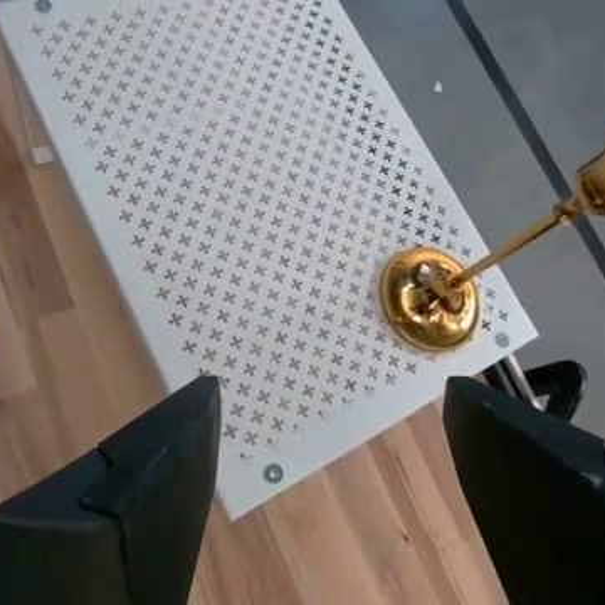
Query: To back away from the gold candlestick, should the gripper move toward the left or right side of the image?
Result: left
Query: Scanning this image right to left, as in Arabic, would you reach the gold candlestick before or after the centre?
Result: before
